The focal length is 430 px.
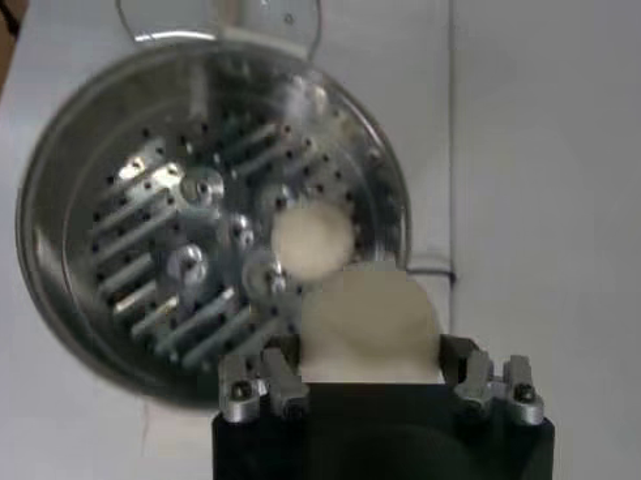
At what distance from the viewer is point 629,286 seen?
350 mm

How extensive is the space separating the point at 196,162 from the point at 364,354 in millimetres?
279

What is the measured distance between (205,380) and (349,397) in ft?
0.78

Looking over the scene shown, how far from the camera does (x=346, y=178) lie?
0.44 metres

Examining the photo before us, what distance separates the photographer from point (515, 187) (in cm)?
51.1

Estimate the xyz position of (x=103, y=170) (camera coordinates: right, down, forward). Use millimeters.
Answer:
(-194, -63, 395)

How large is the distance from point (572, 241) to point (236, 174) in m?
0.34

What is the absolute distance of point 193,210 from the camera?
0.40 m

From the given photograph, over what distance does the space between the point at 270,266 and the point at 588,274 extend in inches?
11.86

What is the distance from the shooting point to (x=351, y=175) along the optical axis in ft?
1.44

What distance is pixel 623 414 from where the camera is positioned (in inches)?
13.11

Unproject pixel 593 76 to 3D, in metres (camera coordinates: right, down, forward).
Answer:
(0.276, -0.166, 0.412)

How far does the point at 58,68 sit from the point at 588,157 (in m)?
0.63

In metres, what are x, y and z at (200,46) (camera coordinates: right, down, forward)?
(-0.100, -0.163, 0.365)

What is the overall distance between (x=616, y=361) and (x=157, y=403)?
36.9 centimetres

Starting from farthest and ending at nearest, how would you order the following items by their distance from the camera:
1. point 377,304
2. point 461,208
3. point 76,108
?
point 461,208 > point 76,108 > point 377,304

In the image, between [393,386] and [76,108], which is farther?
[76,108]

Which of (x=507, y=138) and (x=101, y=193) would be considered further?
(x=507, y=138)

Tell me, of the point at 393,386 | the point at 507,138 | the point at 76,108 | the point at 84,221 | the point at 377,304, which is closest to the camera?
the point at 393,386

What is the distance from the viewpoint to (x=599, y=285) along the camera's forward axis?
0.38m

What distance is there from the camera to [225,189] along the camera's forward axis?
41.2cm

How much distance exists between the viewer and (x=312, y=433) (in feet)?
0.44

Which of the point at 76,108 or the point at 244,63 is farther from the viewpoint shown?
the point at 244,63
